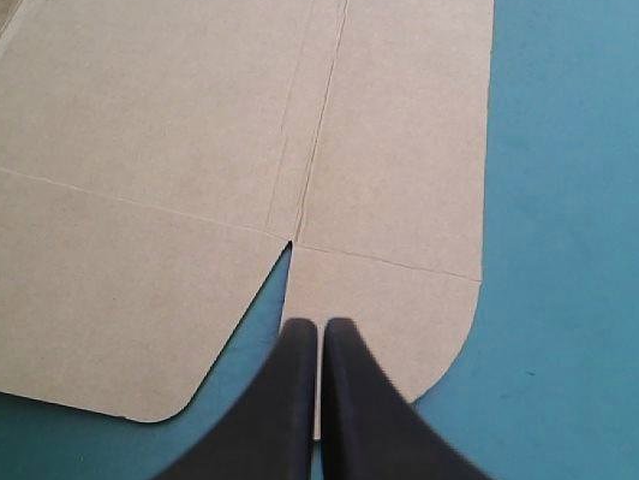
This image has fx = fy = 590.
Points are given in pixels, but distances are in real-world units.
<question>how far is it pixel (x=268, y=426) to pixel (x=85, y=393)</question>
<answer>8.3 inches</answer>
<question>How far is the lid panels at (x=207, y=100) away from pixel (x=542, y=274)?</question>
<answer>8.2 inches</answer>
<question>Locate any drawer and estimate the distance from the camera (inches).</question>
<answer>I don't see any drawer in this image.</answer>
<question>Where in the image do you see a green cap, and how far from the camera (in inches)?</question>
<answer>I don't see any green cap in this image.</answer>
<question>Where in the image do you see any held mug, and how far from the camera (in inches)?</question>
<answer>The camera can't see the held mug from here.</answer>
